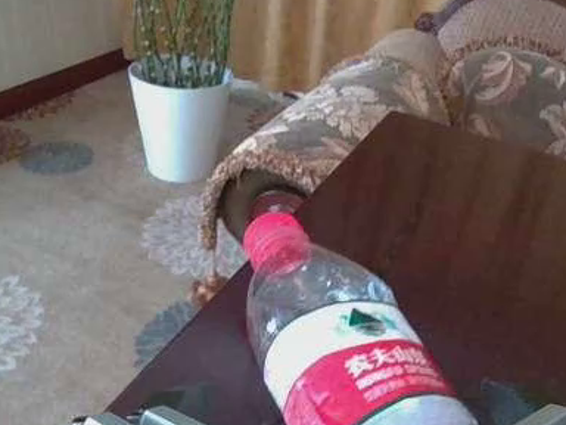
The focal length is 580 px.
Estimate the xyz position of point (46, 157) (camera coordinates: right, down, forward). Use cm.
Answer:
(-82.2, -18.9, 209.3)

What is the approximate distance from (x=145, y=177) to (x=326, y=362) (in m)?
1.889

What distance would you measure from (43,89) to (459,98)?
1.758 m

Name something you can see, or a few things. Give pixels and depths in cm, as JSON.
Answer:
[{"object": "bottle", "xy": [345, 354], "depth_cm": 21.5}]

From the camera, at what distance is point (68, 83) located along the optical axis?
8.384 feet

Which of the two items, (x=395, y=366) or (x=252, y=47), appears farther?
(x=252, y=47)

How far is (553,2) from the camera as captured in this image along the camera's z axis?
1473 mm

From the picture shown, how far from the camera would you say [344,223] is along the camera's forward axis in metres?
0.409

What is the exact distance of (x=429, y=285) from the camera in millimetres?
359

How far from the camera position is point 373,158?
1.621 ft

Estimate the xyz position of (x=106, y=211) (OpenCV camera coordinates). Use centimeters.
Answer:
(-54.6, 0.1, 184.9)

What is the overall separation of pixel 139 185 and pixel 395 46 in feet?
3.172

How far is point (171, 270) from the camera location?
5.363ft

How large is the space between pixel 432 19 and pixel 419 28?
4.3 cm

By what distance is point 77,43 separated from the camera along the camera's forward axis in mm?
2566

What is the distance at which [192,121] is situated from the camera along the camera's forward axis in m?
1.916

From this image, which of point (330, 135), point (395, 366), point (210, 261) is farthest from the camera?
point (210, 261)

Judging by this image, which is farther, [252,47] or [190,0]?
[252,47]
